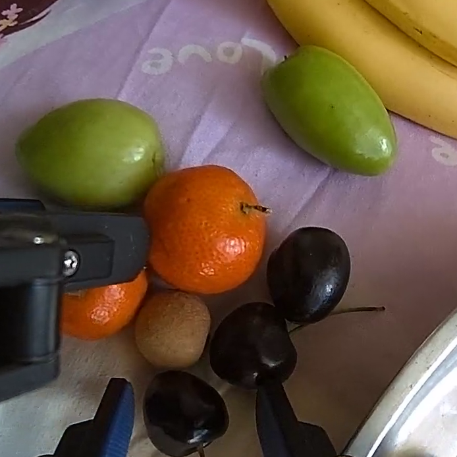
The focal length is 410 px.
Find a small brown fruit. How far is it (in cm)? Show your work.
Location: (172, 327)
Edges: (159, 368), (182, 291)
Size in the image = sqrt((182 - 159)**2 + (368 - 291)**2) = 80 px
Actual size ~ 2.5 cm
Distance from the camera = focal length * actual size / size in the image = 410 * 2.5 / 80 = 12.8 cm
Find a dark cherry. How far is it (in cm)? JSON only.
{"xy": [186, 421], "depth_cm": 11.5}
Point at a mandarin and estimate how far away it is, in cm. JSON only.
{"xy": [104, 309], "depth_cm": 11.9}
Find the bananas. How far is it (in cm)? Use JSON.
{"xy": [433, 10], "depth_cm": 10.1}
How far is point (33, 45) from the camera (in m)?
0.159
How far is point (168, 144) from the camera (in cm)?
14.7
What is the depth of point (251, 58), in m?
0.151
